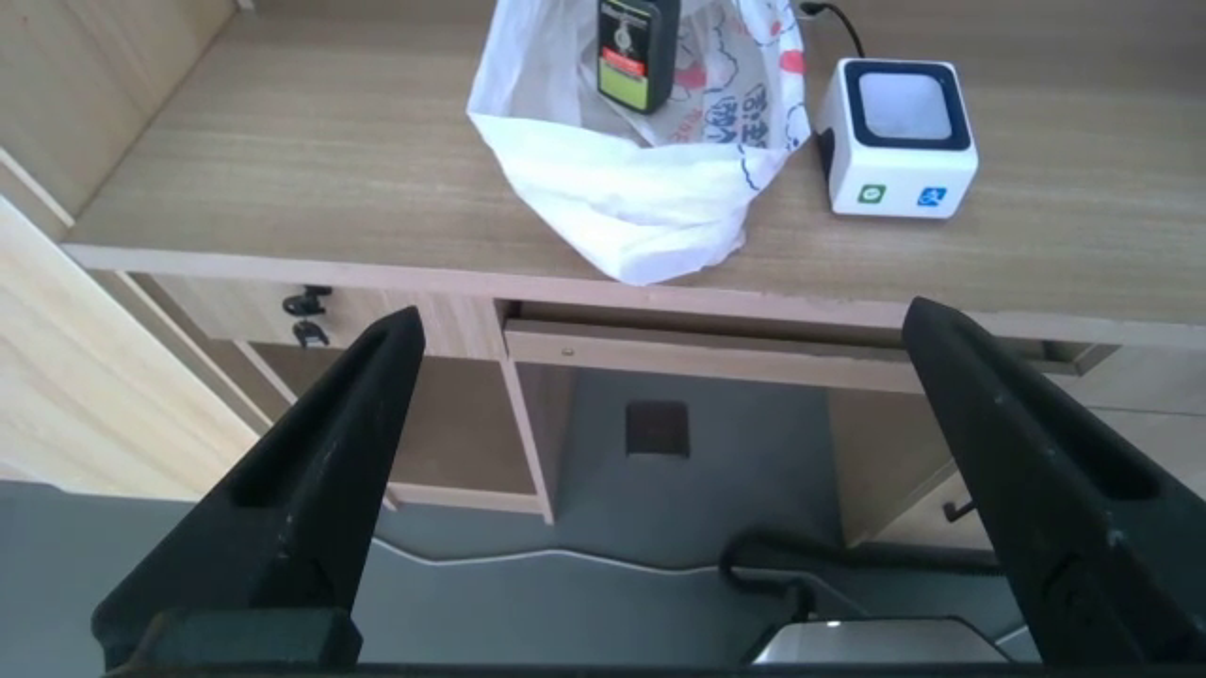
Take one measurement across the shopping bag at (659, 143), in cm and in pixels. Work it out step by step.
True span: about 20.9 cm
Opposite edges: (487, 143), (801, 143)
Span in the image = 801 - 487 = 314 px
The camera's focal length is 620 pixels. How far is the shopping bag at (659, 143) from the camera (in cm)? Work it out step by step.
Distance from the camera = focal length * true span / span in the image = 620 * 20.9 / 314 = 41.3 cm
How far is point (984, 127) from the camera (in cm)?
53.8
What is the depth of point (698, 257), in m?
0.416
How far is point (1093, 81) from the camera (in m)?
0.579
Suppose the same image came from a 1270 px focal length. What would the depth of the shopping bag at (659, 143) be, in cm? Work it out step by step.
Distance from the camera = focal length * true span / span in the image = 1270 * 20.9 / 314 = 84.5 cm
